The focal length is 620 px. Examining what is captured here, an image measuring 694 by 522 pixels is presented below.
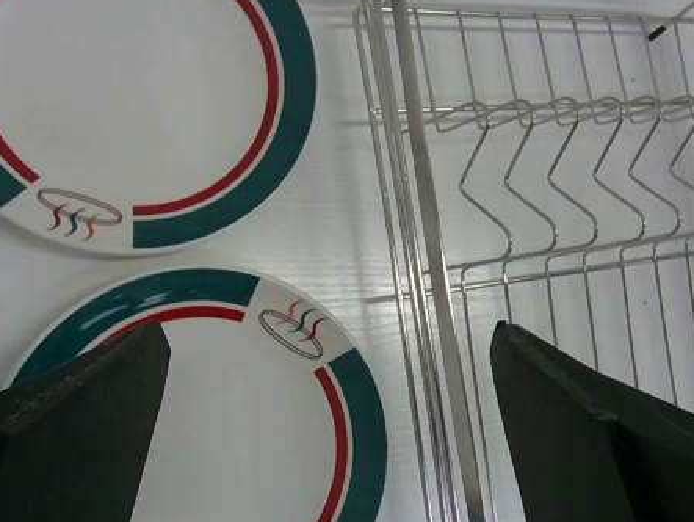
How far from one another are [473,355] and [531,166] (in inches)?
5.29

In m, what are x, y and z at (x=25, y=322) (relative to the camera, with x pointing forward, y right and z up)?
(0.305, -0.160, -0.030)

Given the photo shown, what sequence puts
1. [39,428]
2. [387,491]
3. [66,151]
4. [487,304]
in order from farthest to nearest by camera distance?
[487,304] → [387,491] → [66,151] → [39,428]

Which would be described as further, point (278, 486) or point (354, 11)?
point (354, 11)

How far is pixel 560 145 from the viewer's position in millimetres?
424

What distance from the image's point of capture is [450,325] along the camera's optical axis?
0.27 meters

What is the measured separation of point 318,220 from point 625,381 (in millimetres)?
243

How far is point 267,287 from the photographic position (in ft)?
1.08

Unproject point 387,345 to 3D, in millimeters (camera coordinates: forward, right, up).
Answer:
(366, 24, -50)

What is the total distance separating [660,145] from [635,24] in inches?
3.70

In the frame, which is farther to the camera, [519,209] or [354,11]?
[519,209]

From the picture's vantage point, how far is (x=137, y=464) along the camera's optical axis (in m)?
0.13

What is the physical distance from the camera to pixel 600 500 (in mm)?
87

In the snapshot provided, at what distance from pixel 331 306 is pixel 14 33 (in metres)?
0.22

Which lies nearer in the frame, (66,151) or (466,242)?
(66,151)

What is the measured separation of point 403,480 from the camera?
1.183 feet

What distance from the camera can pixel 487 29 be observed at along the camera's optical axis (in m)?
0.41

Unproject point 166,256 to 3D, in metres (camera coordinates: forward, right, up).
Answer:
(0.329, -0.096, 0.002)

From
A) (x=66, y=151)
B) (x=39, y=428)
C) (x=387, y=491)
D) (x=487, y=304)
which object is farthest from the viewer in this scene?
(x=487, y=304)

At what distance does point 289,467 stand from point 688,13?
45.7 centimetres

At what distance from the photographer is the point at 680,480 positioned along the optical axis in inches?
2.61

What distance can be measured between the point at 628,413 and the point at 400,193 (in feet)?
0.81

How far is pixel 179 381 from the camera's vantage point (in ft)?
1.06
